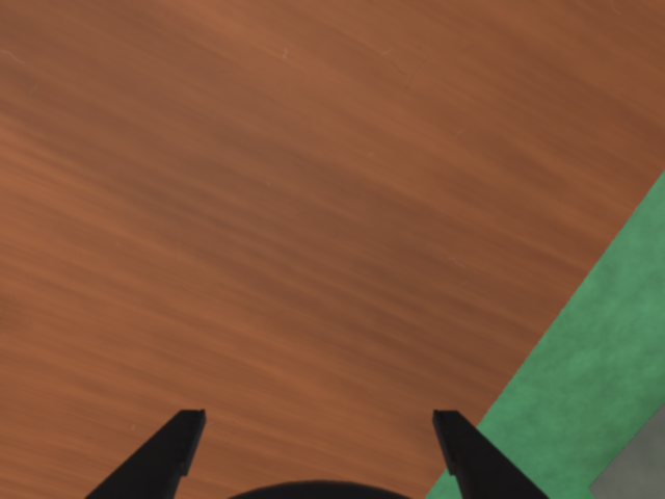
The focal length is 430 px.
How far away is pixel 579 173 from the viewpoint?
18.8 centimetres

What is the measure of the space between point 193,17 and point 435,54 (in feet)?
0.310

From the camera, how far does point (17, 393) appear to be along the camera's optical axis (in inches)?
8.55

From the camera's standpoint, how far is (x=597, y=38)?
170 millimetres

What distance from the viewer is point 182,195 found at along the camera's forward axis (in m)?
0.185

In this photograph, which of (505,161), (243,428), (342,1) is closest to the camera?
(342,1)

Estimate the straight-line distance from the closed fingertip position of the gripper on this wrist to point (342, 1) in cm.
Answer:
14.8

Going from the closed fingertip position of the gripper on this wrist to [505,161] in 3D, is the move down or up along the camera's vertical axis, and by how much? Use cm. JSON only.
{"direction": "up", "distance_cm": 8.9}

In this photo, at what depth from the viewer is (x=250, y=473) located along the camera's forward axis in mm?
241

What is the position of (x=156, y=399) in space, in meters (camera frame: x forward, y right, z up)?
(0.221, -0.091, -0.078)

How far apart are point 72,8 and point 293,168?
0.330ft

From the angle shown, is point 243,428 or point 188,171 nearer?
point 188,171

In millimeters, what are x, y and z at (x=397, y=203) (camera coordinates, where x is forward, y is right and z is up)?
(190, 29, 21)

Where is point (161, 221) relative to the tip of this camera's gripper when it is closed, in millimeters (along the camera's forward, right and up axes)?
(58, -72, 63)

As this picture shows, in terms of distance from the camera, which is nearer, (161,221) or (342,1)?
(342,1)

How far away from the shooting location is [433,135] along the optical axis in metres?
0.180

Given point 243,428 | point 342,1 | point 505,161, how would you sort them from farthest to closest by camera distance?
point 243,428, point 505,161, point 342,1

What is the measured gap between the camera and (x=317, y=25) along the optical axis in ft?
0.540

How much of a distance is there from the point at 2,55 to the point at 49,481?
8.60 inches

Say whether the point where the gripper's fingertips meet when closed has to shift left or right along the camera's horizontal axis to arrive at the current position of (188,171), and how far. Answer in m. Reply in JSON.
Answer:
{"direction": "left", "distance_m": 0.057}

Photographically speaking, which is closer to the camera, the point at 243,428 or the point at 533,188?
the point at 533,188

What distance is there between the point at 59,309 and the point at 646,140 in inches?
10.83

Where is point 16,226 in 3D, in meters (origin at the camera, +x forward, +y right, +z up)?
(0.187, -0.139, 0.010)

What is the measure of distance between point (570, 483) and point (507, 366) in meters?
1.317

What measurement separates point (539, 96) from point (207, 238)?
0.154 m

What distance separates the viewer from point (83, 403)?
0.724 feet

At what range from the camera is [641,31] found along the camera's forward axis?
16.9 cm
